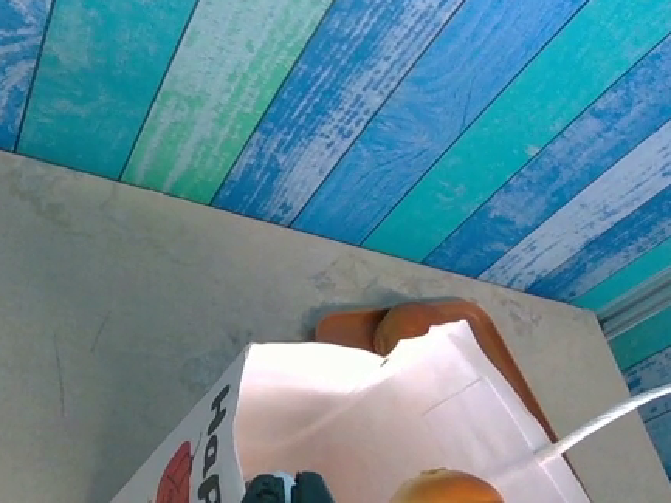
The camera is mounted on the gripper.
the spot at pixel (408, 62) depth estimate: 539 millimetres
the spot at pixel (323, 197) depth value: 649 millimetres
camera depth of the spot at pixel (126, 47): 474 millimetres
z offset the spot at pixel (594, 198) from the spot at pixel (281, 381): 511 millimetres
